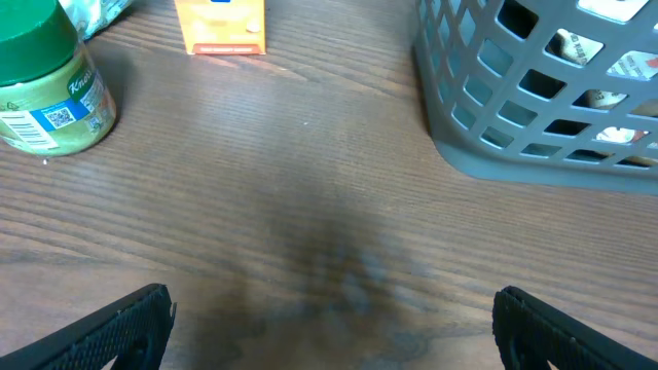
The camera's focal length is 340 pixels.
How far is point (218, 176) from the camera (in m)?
0.226
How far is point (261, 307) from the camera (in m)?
0.184
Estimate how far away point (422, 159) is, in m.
0.260
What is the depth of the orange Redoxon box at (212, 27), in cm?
27.0
